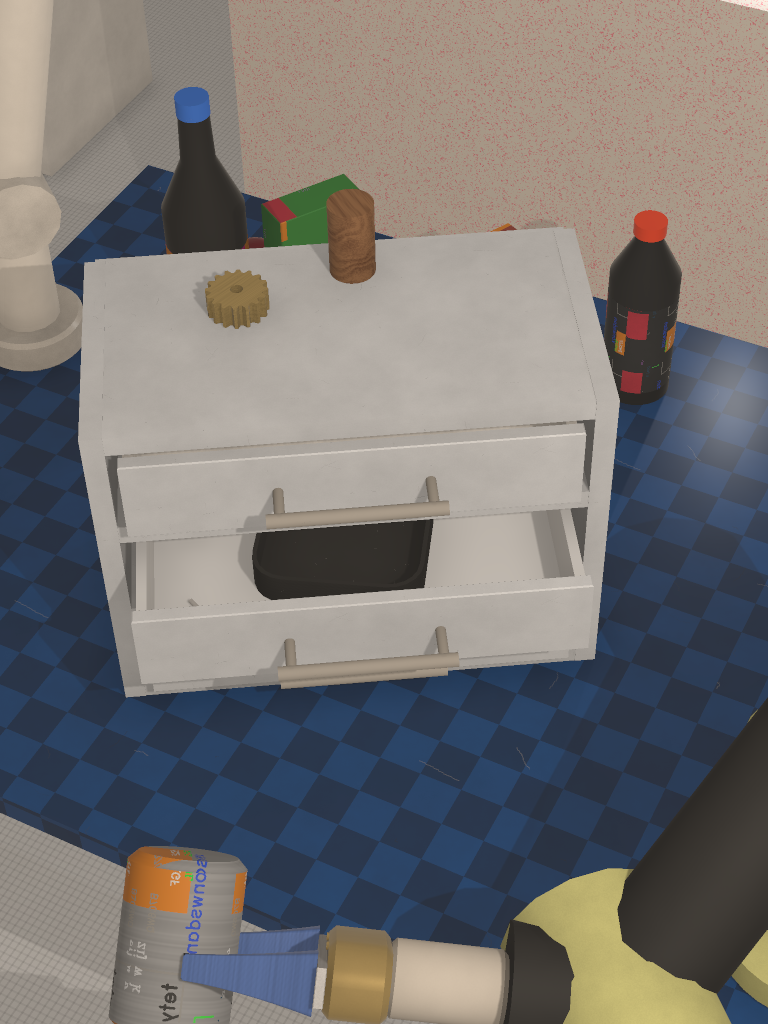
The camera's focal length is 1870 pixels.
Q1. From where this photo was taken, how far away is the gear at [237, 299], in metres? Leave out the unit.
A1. 1.41

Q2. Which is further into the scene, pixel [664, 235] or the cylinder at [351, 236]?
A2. pixel [664, 235]

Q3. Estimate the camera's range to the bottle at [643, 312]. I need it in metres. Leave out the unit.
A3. 1.69

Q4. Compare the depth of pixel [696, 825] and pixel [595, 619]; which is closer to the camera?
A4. pixel [696, 825]

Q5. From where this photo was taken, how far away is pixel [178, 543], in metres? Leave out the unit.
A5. 1.51

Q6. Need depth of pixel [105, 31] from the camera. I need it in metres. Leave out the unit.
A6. 3.18

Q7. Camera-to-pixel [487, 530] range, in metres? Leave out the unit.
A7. 1.51

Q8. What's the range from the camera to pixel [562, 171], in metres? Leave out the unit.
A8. 2.07

